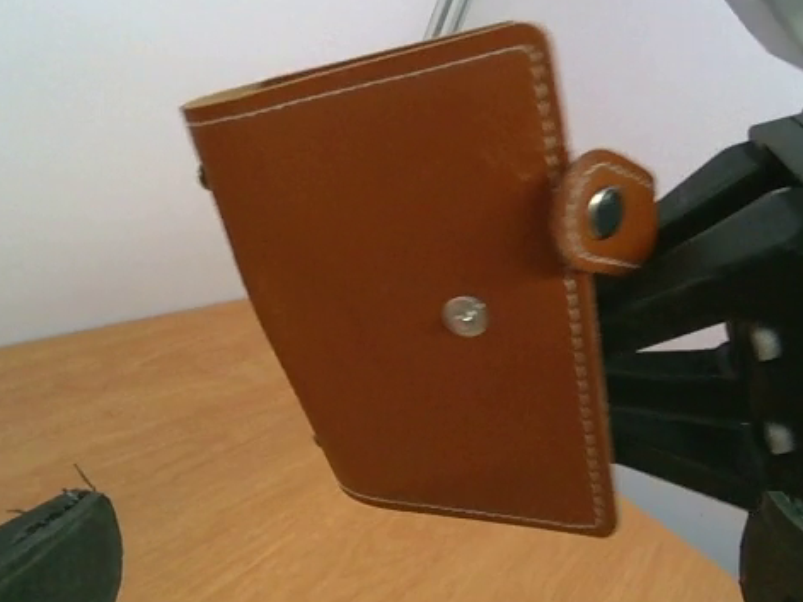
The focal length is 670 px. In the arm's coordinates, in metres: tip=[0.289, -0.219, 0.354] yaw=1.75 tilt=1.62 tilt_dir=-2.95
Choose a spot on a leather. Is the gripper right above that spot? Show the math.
Leather: at (384, 181)
Going straight down, the gripper lands: below the image
Offset right in the image: about -0.023 m
Offset up in the image: about 0.044 m
Image right, in the arm's axes = (cos(yaw), sin(yaw)) = (cos(1.75), sin(1.75)) = (-0.178, 0.984)
Image up, in the arm's axes = (-sin(yaw), cos(yaw)) = (-0.984, -0.178)
Move = offset right * image right + offset up * image up = -0.023 * (-0.178, 0.984) + 0.044 * (-0.984, -0.178) = (-0.039, -0.030) m
Target = tip + move = (0.289, -0.219) + (-0.039, -0.030) = (0.250, -0.249) m
Length of the move = sqrt((-0.039)^2 + (-0.030)^2) = 0.049 m
Lined up (within 0.02 m)? 0.049 >= 0.02, so no
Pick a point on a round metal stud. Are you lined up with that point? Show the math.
Round metal stud: at (462, 312)
Going straight down, the gripper lands: below the image
Offset right in the image: about 0.000 m
Offset up in the image: about 0.041 m
Image right, in the arm's axes = (cos(yaw), sin(yaw)) = (cos(1.75), sin(1.75)) = (-0.178, 0.984)
Image up, in the arm's axes = (-sin(yaw), cos(yaw)) = (-0.984, -0.178)
Move = offset right * image right + offset up * image up = 0.000 * (-0.178, 0.984) + 0.041 * (-0.984, -0.178) = (-0.040, -0.007) m
Target = tip + move = (0.289, -0.219) + (-0.040, -0.007) = (0.249, -0.226) m
Length of the move = sqrt((-0.040)^2 + (-0.007)^2) = 0.041 m
Lined up (within 0.02 m)? 0.041 >= 0.02, so no
